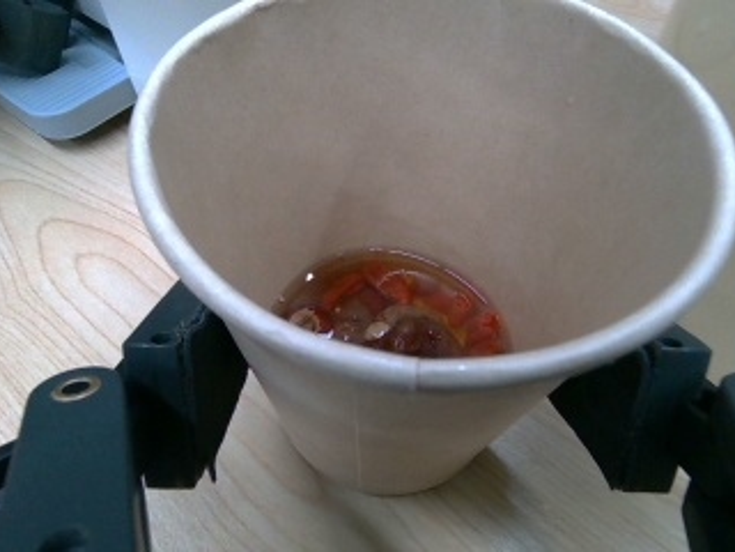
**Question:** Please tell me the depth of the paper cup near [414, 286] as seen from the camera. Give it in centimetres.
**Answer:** 10.8 centimetres from the camera.

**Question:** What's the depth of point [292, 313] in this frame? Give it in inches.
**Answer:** 4.0 inches from the camera.

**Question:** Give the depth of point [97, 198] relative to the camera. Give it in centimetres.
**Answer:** Around 16.4 centimetres.

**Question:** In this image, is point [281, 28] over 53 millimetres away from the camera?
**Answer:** yes

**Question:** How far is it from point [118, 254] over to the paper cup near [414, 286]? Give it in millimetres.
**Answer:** Somewhere around 97 millimetres.

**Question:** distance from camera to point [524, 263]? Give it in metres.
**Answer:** Looks like 0.091 metres.

